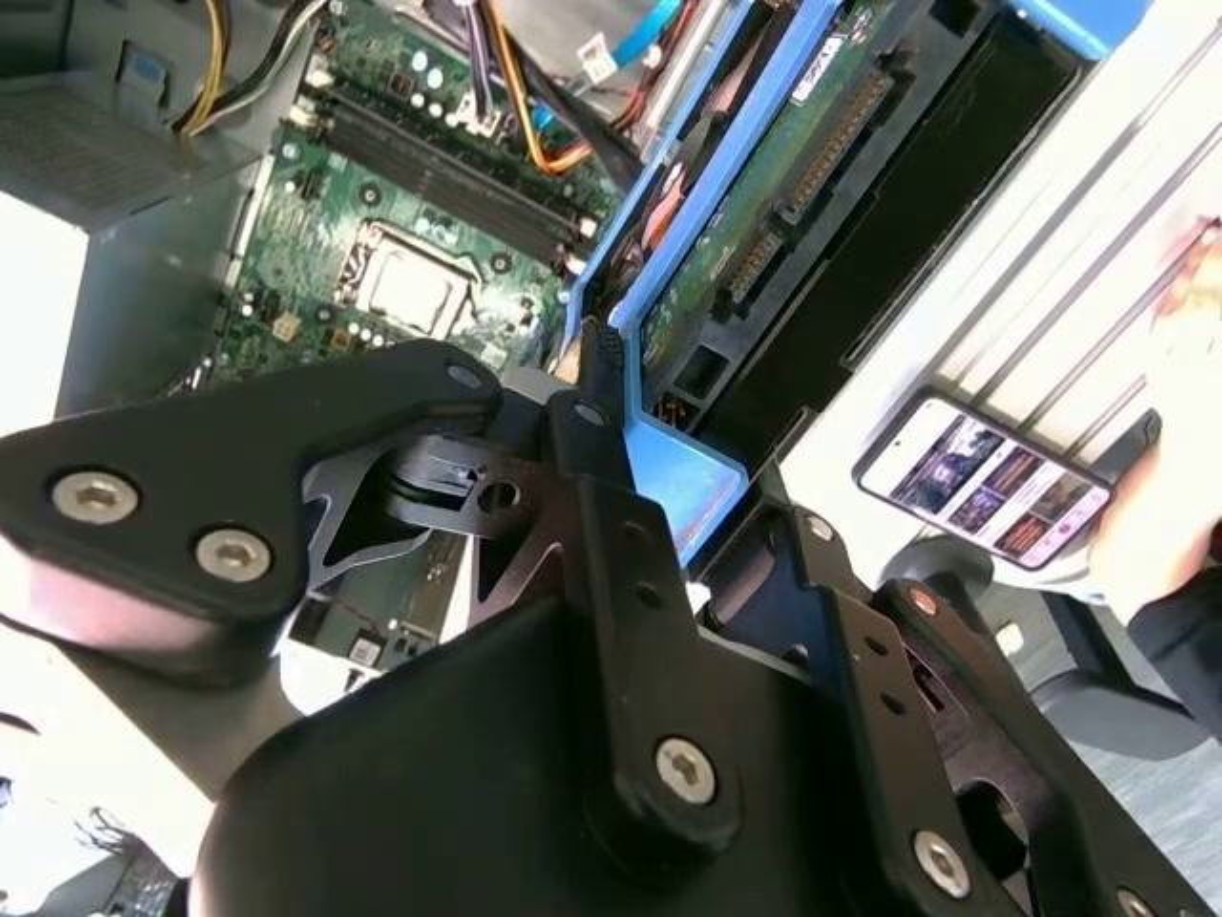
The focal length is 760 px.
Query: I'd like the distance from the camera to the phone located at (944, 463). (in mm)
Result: Roughly 476 millimetres.
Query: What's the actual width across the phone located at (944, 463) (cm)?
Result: Close to 7.6 centimetres.
